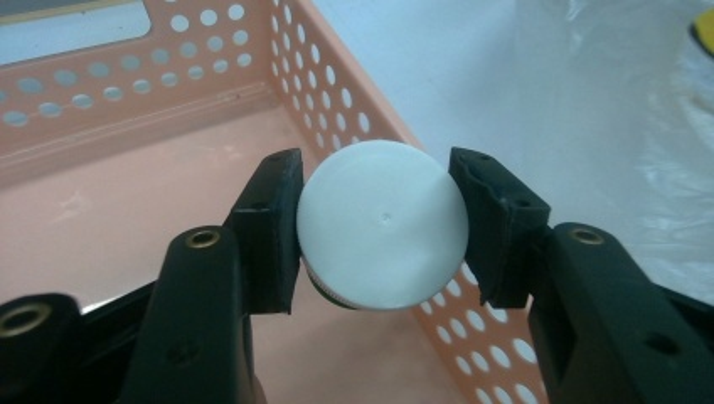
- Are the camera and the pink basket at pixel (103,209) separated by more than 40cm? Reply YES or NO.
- NO
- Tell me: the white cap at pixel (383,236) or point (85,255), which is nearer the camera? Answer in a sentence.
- For the white cap at pixel (383,236) versus point (85,255), closer to the camera is the white cap at pixel (383,236).
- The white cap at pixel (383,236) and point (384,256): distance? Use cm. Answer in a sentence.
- The distance of the white cap at pixel (383,236) from point (384,256) is about 0.5cm.
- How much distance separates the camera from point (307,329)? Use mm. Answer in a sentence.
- The estimated depth of point (307,329) from the camera is 177mm.
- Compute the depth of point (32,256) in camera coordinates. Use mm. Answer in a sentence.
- Point (32,256) appears at a camera distance of 172mm.
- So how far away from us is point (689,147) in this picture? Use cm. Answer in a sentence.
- Point (689,147) has a depth from the camera of 26.4cm.
